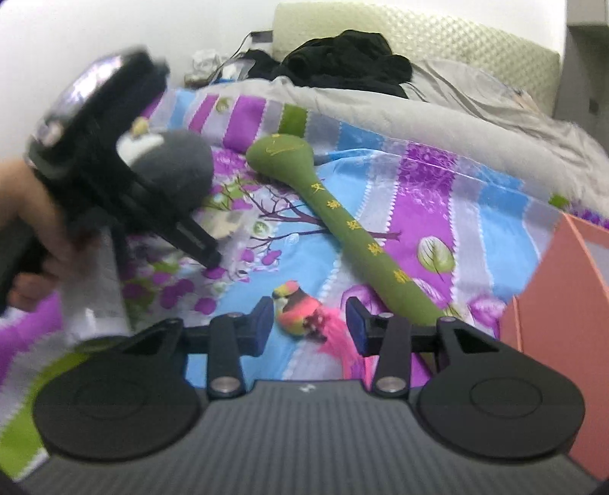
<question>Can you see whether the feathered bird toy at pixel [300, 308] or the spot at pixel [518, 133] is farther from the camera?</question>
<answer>the spot at pixel [518, 133]</answer>
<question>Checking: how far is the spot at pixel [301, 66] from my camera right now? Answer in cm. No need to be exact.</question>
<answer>79 cm</answer>
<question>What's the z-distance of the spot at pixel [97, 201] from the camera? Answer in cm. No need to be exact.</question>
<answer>15 cm</answer>
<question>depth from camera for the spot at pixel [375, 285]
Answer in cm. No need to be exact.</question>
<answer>25 cm</answer>
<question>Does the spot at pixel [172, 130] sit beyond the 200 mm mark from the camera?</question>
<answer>yes</answer>
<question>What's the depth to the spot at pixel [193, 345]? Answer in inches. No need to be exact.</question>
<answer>4 in</answer>
